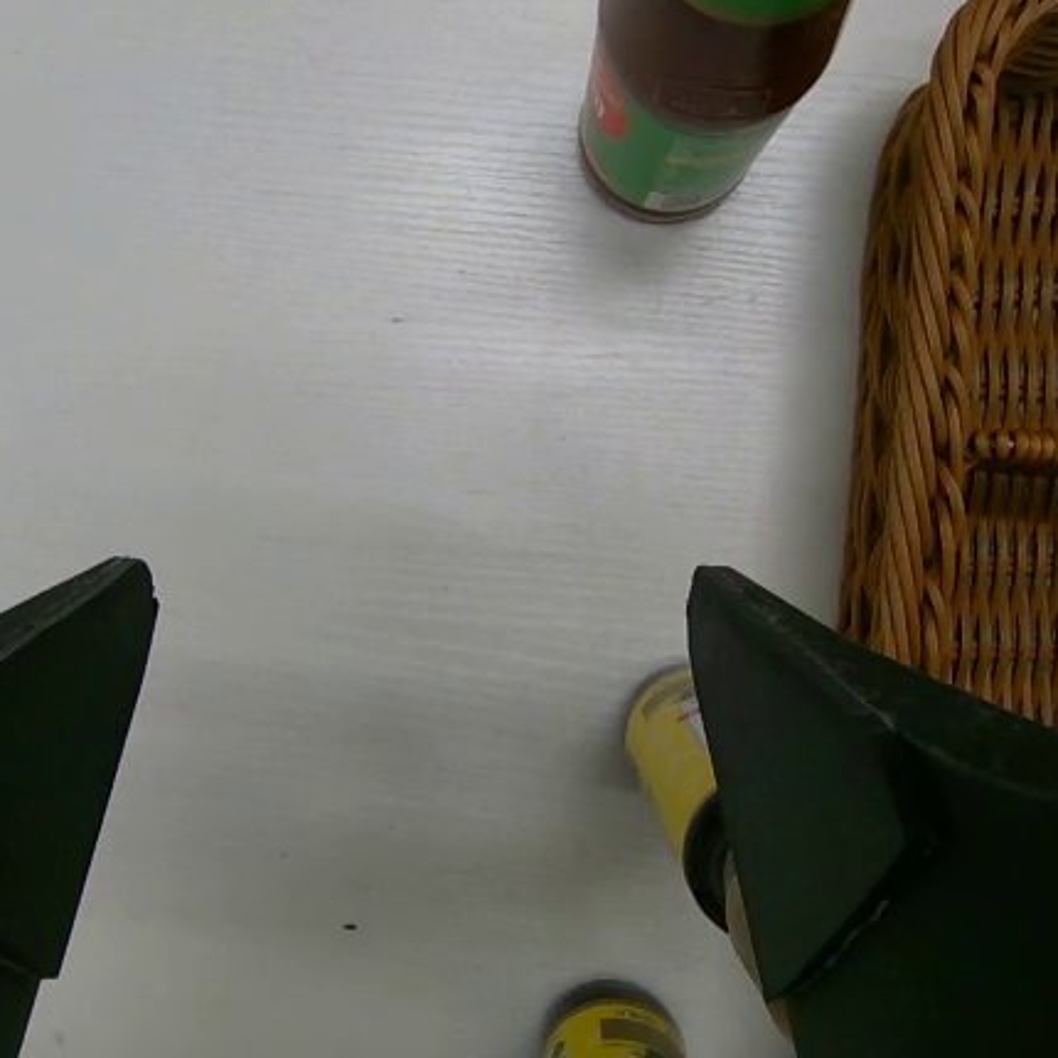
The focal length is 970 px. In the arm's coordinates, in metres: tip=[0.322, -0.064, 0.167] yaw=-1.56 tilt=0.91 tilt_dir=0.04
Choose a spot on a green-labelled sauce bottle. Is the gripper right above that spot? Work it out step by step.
Green-labelled sauce bottle: at (709, 50)
Where the gripper would land: (456, 544)
Error right in the picture ~ 0.055 m
Error up in the picture ~ 0.100 m
Picture right, in the arm's axes = (cos(yaw), sin(yaw)) = (cos(-1.56), sin(-1.56)) = (0.011, -1.000)
Picture up, in the arm's axes = (-sin(yaw), cos(yaw)) = (1.000, 0.011)
Move = error right * picture right + error up * picture up = 0.055 * (0.011, -1.000) + 0.100 * (1.000, 0.011) = (0.101, -0.054) m
Target = tip + move = (0.322, -0.064) + (0.101, -0.054) = (0.423, -0.118) m
Length of the move = sqrt(0.101**2 + (-0.054)**2) = 0.115 m
Lined up (within 0.02 m)? 0.115 >= 0.02, so no
